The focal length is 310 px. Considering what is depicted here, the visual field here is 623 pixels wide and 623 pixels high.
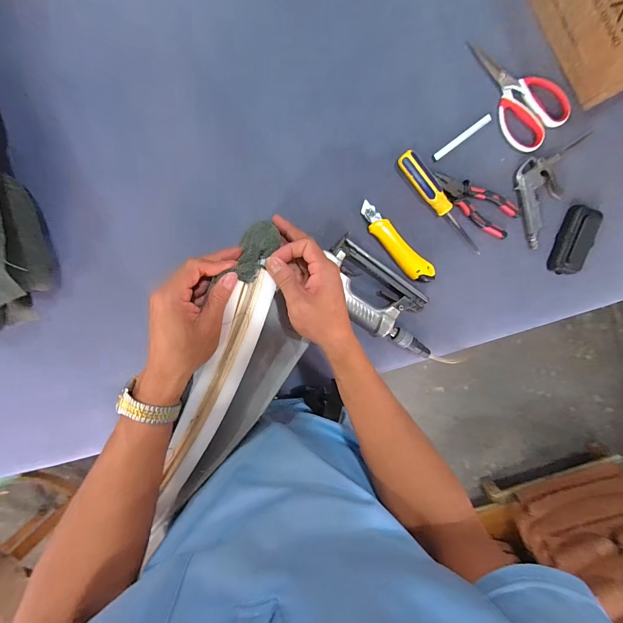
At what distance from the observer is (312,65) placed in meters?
0.458

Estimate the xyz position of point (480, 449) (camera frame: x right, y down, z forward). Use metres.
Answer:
(0.745, 0.609, 1.378)

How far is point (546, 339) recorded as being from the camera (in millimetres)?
1362

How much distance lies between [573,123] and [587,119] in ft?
0.056

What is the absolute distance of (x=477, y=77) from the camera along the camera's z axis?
48.8cm

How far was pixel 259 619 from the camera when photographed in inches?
7.20

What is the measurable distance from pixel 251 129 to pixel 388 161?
220 mm

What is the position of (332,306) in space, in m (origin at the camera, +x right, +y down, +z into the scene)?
(0.023, -0.006, 0.331)

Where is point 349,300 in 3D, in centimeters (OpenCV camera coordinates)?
(6.2, -1.8, 51.2)

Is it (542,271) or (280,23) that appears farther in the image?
(542,271)

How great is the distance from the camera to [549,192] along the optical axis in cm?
50.6

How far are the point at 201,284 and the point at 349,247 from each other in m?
0.254

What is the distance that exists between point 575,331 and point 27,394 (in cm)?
181.9

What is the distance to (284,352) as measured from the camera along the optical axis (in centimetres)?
39.2

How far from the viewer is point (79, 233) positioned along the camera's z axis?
1.730ft

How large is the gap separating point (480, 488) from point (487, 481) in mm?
49

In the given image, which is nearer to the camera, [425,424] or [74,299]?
[74,299]

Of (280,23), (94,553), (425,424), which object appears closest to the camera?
(94,553)

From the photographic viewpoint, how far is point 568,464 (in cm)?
136.1

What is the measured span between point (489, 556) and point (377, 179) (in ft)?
1.605

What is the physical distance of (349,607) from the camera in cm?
18.8

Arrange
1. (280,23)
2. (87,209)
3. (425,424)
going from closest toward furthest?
(280,23) → (87,209) → (425,424)

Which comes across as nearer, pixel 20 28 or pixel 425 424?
pixel 20 28
